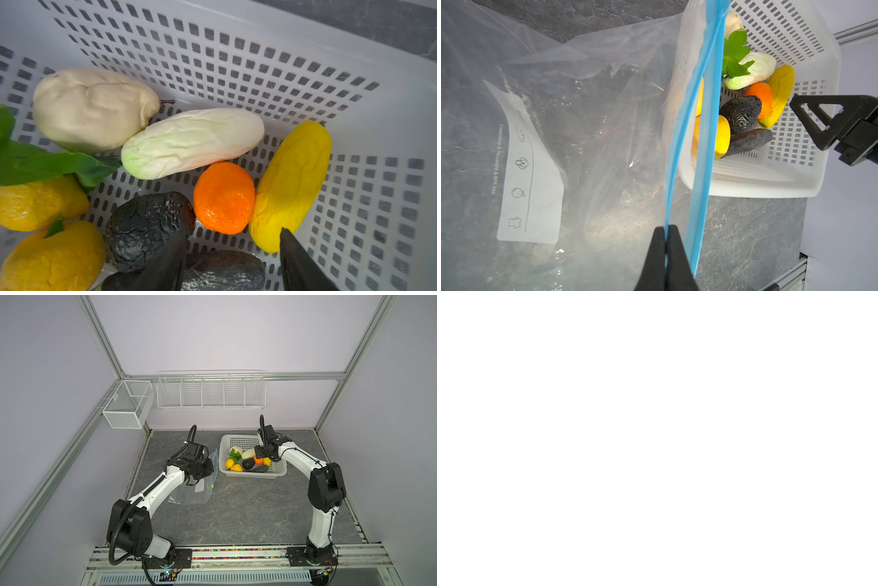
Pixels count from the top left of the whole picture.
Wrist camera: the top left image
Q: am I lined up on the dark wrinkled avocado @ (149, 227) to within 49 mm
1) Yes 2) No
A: 2
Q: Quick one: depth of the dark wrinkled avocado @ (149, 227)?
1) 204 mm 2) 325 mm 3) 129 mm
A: 3
